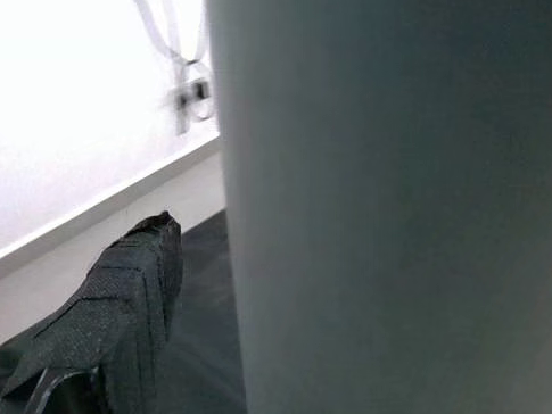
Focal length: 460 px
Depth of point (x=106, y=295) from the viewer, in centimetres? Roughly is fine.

Roughly 7 centimetres.

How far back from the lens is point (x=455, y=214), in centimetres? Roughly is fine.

Roughly 5 centimetres.

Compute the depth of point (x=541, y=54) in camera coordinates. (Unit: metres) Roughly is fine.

Roughly 0.04 metres.

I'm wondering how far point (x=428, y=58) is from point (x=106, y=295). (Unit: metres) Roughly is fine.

Roughly 0.06 metres.

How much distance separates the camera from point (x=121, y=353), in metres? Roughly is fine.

Roughly 0.07 metres.

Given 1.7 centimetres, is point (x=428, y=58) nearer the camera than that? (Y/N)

N.

